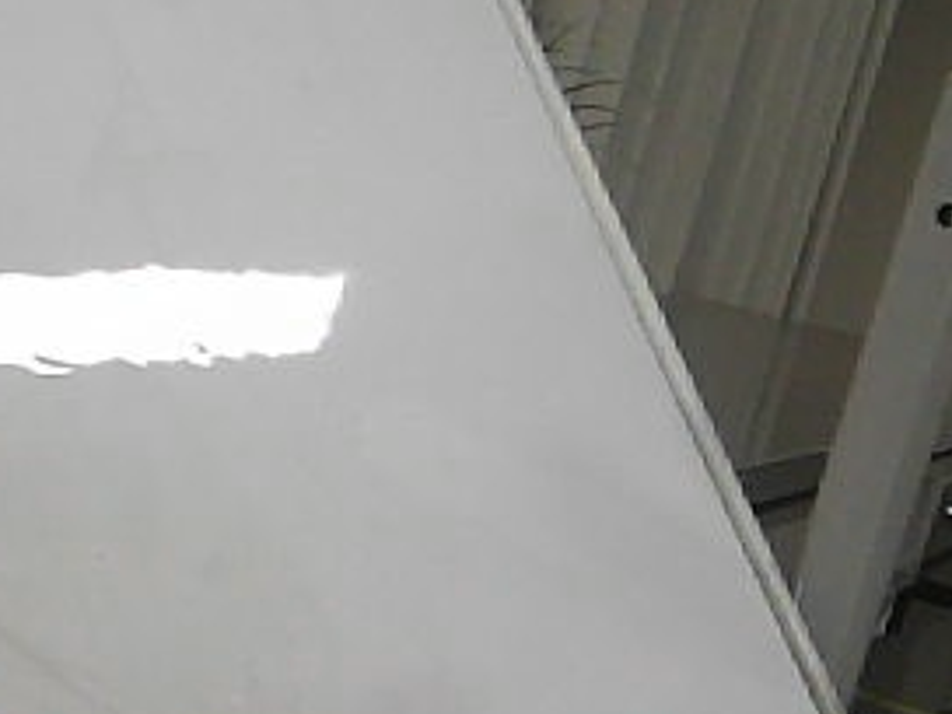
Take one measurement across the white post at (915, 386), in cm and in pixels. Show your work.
Physical span ≈ 4.1 cm
Edge pixels: (855, 369), (949, 396)
Span in the image = √((949 - 855)² + (396 - 369)²) = 98 px
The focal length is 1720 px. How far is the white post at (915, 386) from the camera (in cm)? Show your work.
Distance from the camera = focal length × physical span / span in the image = 1720 × 4.1 / 98 = 72.0 cm
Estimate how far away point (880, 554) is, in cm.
76.7
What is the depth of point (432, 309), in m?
0.633
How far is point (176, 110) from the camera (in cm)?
55.2
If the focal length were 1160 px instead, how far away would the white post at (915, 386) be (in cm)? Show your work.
Distance from the camera = focal length × physical span / span in the image = 1160 × 4.1 / 98 = 48.5 cm
